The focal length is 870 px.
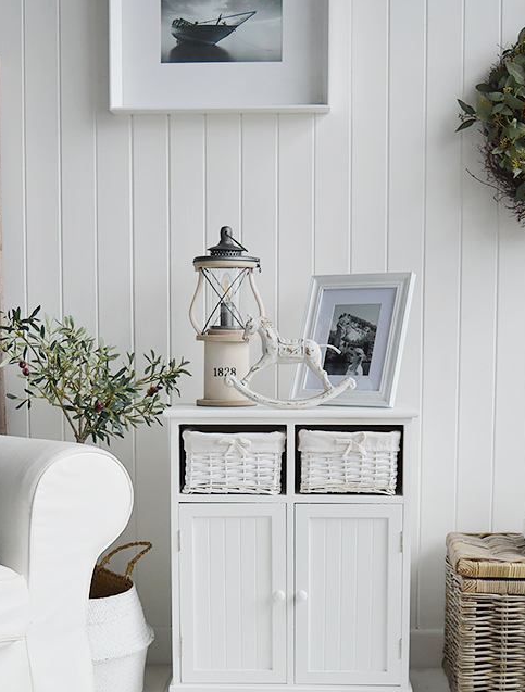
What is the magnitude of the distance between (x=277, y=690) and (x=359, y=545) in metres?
0.41

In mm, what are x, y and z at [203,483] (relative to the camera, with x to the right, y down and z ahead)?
(-145, 341, 2125)

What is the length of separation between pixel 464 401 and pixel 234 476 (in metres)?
0.76

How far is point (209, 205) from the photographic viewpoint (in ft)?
8.24

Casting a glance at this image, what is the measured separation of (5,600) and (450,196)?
163 cm

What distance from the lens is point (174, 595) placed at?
212cm

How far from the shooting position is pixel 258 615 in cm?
211

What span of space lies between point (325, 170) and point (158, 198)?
1.59ft

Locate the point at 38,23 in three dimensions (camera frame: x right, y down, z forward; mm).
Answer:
(-638, -918, 2521)

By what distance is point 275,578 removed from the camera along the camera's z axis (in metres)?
2.11

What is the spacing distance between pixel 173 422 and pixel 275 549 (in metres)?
0.40

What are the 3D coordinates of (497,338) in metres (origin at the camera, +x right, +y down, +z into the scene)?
(0.67, -0.02, 2.48)

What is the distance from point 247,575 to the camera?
2.12 metres

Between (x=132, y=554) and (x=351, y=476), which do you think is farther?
(x=132, y=554)

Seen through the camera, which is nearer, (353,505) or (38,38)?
(353,505)

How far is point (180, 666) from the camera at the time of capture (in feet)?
6.96

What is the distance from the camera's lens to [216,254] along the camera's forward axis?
88.5 inches

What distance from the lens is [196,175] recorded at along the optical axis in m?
2.51

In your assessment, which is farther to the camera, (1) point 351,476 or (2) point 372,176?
(2) point 372,176

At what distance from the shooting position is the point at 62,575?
1.66m

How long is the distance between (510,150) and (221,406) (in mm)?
1021
